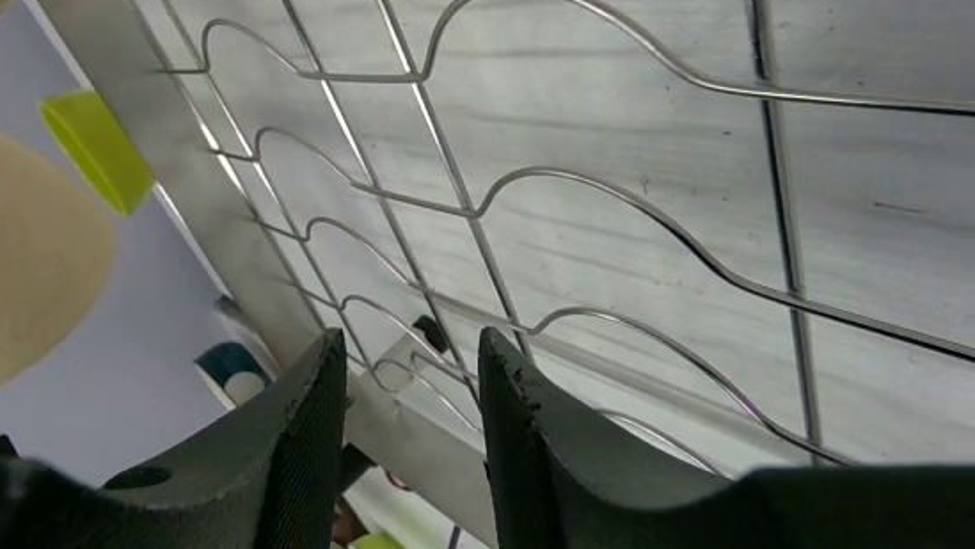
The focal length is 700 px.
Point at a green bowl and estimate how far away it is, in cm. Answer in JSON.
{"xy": [80, 123], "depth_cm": 51.5}
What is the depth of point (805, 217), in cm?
15.8
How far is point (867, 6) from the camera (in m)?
0.121
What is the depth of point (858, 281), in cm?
15.8
